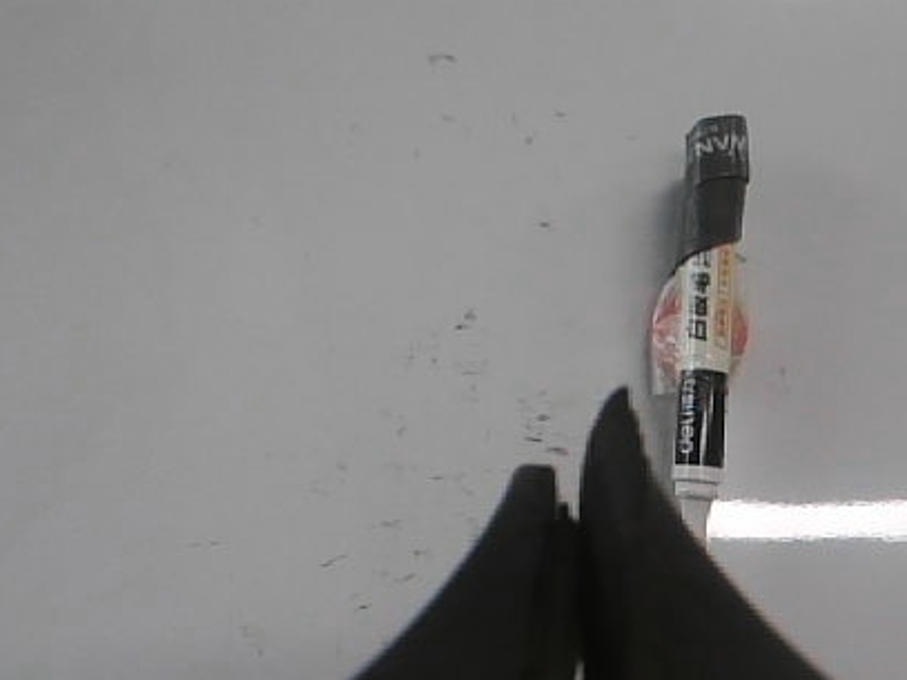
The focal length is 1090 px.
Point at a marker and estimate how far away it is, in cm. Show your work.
Position in the image: (716, 146)
Endpoints: (679, 321), (734, 325)
Apparent span = √((734 − 679)² + (325 − 321)²) = 55 px
Real span ≈ 1.7 cm
Depth = focal length × real span ÷ apparent span = 1090 × 1.7 ÷ 55 = 33.7 cm
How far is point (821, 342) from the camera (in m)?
0.347
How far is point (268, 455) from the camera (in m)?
0.338
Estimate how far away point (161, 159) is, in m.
0.363
